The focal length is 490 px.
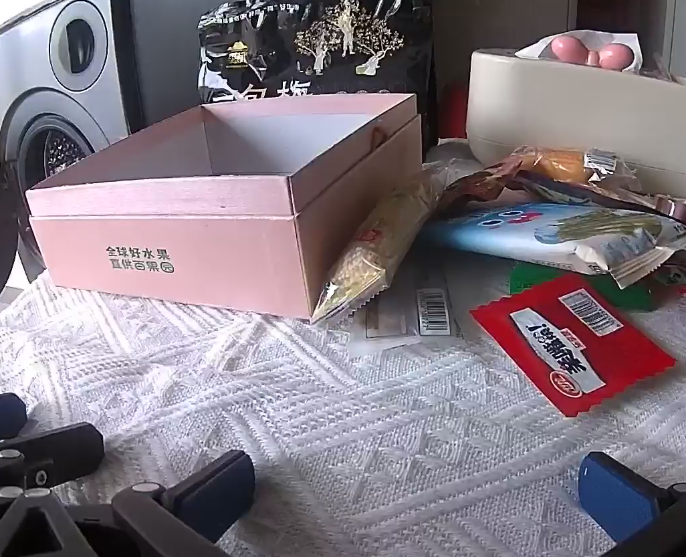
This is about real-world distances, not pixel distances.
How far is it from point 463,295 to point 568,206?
0.268 ft

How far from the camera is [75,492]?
14.2cm

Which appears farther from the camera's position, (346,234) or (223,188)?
(346,234)

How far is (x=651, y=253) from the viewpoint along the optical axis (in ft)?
0.579

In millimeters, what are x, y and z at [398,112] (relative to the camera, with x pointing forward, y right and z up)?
(312, 34, 109)

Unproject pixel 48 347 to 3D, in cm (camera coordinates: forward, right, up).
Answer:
(22.0, -15.1, -3.0)

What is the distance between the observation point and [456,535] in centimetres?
12.1

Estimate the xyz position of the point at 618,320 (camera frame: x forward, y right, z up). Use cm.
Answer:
(19.5, 12.0, -1.6)

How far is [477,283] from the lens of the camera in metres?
0.243

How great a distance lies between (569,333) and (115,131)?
91.2 centimetres

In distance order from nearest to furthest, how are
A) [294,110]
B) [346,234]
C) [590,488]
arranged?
[590,488] < [346,234] < [294,110]

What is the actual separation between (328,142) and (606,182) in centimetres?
21.1

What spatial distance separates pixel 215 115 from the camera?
1.358 ft

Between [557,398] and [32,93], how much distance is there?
1.161 meters

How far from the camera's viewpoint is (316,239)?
220 millimetres

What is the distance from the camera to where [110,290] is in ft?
0.890

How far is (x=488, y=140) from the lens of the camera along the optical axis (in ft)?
1.282

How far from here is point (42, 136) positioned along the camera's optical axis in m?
0.974

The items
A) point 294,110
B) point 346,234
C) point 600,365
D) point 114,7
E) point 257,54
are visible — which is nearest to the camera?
point 600,365

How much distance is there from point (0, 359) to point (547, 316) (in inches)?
10.77

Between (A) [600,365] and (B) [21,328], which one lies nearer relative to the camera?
(A) [600,365]

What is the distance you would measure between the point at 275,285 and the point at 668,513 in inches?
7.13

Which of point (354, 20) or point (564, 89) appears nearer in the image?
point (564, 89)
